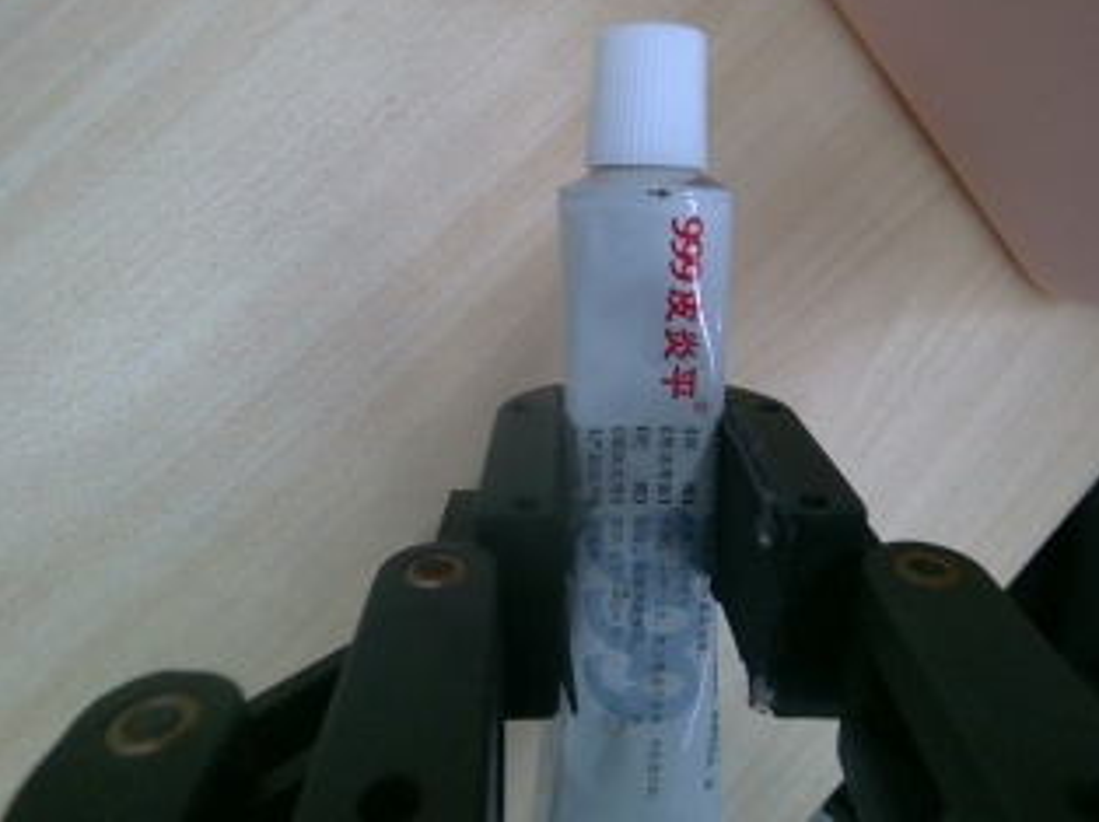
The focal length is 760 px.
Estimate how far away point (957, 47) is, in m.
0.137
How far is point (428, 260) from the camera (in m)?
0.140
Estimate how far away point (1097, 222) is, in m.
0.143
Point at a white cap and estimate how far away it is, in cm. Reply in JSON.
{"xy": [649, 89], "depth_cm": 9.1}
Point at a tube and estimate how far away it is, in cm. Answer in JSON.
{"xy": [649, 355], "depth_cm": 9.4}
